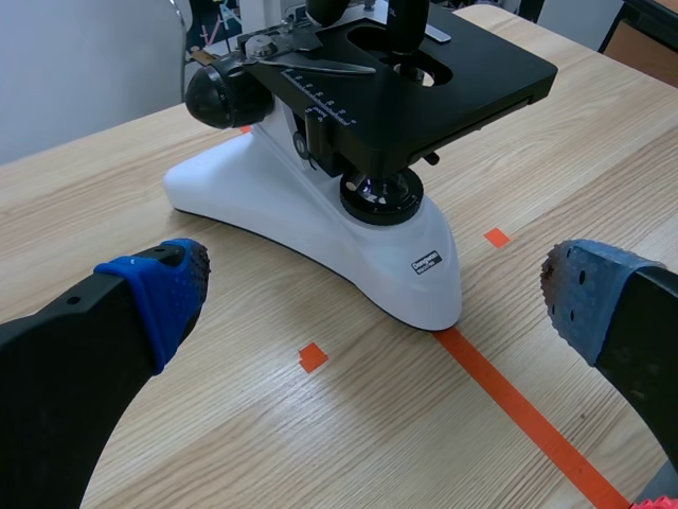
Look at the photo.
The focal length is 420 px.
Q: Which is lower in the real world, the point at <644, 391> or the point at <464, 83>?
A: The point at <464, 83>
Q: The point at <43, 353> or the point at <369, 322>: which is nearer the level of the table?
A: The point at <369, 322>
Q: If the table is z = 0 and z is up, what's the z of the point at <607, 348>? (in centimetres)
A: About 21.8 centimetres
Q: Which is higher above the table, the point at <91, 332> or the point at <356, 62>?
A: The point at <91, 332>
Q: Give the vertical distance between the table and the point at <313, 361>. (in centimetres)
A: About 0.0 centimetres
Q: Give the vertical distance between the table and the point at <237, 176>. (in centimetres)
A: About 5.6 centimetres
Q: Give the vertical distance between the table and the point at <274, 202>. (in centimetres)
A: About 5.5 centimetres
